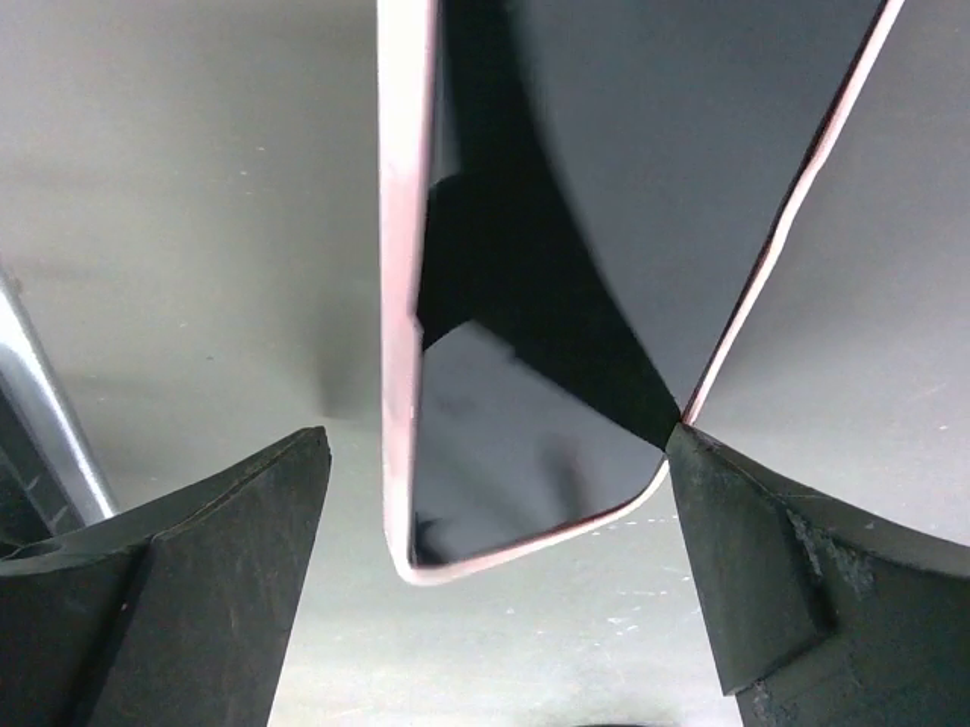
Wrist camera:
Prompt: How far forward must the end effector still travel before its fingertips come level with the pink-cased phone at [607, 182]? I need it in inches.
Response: around 0.6 in

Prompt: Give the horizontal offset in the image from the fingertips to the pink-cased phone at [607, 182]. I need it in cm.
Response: right: 2.0 cm

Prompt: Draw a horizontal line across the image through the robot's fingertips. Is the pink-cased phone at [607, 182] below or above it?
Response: above

